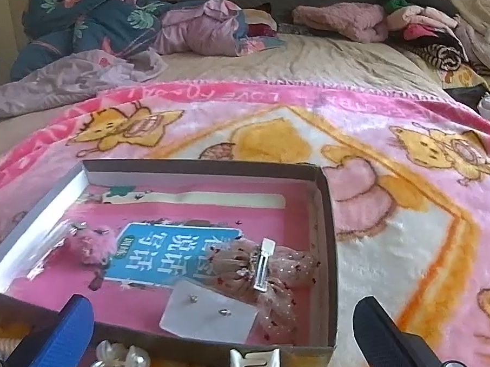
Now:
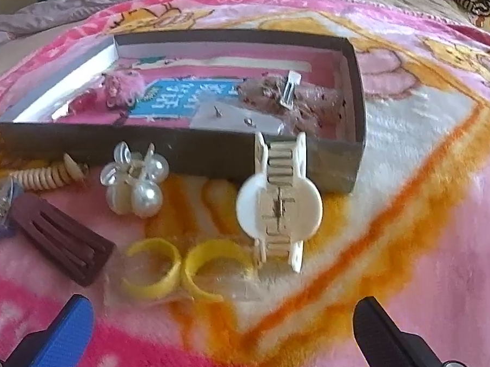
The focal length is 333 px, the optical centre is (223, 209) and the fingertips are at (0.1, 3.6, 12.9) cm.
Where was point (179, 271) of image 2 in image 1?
out of view
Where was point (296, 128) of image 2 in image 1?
[270, 312]
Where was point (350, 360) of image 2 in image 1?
out of view
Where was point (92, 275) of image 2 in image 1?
out of view
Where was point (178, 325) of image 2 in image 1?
out of view
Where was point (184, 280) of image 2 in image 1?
out of view
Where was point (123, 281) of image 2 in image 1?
out of view
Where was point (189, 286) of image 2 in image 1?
out of view
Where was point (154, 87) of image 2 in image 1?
[126, 238]
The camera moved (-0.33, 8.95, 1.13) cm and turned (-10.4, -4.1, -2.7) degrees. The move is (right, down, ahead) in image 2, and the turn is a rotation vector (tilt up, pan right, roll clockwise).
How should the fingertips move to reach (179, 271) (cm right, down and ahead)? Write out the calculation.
Match in image 1: out of view, so can't triangulate
Estimated depth ≈ 17.3 cm
Right of the camera = (x - centre x) · depth / focal length = (179 - 223) · 17.3 / 333 = -2.3 cm
Down from the camera = (y - centre y) · depth / focal length = (271 - 209) · 17.3 / 333 = 3.2 cm
Offset = (right, down, depth) - fingertips = (-2.3, 3.2, 17.3) - (0.1, 3.6, 12.9) = (-2.4, -0.4, 4.4) cm
Would closing now pinch that exact spot? no
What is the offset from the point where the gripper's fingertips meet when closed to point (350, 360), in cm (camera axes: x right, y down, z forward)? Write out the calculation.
Match in image 1: out of view, so can't triangulate
Estimated depth ≈ 13.8 cm
Right of the camera ≈ 6.0 cm
Down from the camera ≈ 7.2 cm
Offset = (right, down, depth) - fingertips = (6.0, 7.2, 13.8) - (0.1, 3.6, 12.9) = (5.9, 3.6, 0.9) cm
Would closing now pinch that exact spot? no
